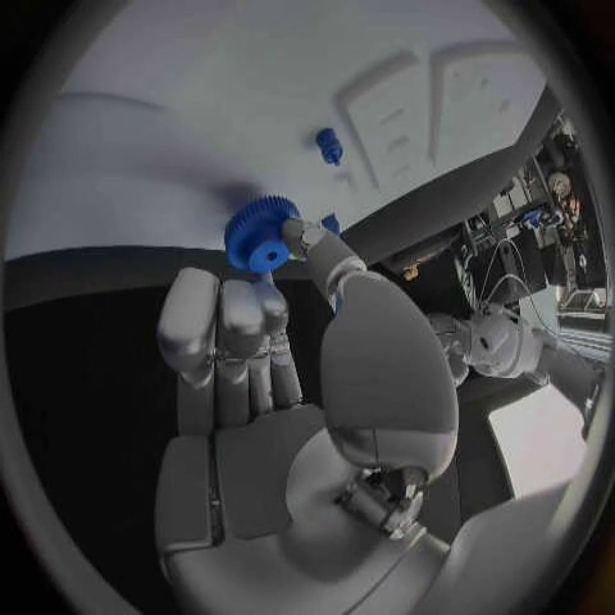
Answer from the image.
Distance, the point at (x=262, y=226) to the point at (x=313, y=212)? I need it in cm. Roughly is fine. Just the number.
Answer: 8
How far into the scene is the point at (x=373, y=255), counting from the camera? I need it in cm. Roughly is fine. Just the number.
Answer: 51
How far away does the point at (x=262, y=226) sit from the point where this was shot? I need it in cm. Roughly is fine. Just the number.
Answer: 11
depth of the point at (x=423, y=246)
I need it in cm. Roughly is fine. Just the number.
Answer: 108
What's the camera's distance to the point at (x=172, y=167)? I need it in cm. Roughly is fine. Just the number.
Answer: 7
Relative to the camera, is the point at (x=370, y=145) farther off than the point at (x=228, y=205)? Return a boolean.
Answer: False
Depth reading at the point at (x=313, y=212)? I need it in cm. Roughly is fine. Just the number.
Answer: 18
